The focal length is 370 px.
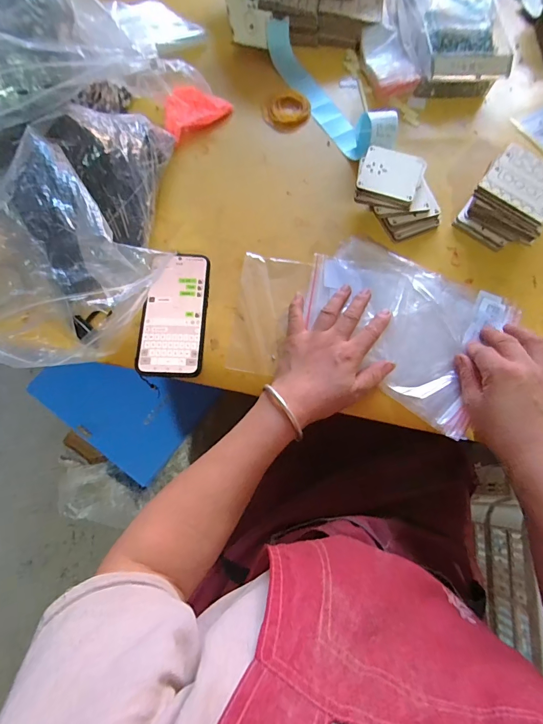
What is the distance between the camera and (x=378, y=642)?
248 millimetres

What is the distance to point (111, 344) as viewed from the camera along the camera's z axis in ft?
1.421

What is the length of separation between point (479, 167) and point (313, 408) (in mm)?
443

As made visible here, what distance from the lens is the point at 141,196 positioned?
44.3 centimetres

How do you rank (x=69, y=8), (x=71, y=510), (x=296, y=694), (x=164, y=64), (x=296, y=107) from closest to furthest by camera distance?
1. (x=296, y=694)
2. (x=69, y=8)
3. (x=164, y=64)
4. (x=296, y=107)
5. (x=71, y=510)

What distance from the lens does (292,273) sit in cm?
48.3

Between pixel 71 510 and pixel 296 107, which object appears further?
pixel 71 510

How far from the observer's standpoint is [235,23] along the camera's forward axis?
586 millimetres

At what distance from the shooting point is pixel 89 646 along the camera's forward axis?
23.3 cm

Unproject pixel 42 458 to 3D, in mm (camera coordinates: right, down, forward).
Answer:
(-648, 274, 1059)

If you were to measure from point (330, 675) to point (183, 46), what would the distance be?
2.527 ft

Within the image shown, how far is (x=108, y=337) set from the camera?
1.419 ft

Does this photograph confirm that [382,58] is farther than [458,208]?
Yes

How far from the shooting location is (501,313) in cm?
46.7

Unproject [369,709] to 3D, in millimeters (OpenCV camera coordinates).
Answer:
(52, 186, 200)

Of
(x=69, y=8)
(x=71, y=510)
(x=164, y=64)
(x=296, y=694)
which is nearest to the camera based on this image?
(x=296, y=694)

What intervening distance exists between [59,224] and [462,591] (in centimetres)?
62.2

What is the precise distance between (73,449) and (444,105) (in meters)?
0.912

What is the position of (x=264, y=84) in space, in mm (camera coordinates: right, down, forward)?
(-12, -443, 596)

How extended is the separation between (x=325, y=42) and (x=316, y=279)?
456 millimetres

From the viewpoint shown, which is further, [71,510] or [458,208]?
[71,510]

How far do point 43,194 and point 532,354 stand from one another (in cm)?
50.9

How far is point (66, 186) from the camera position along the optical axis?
0.353 m
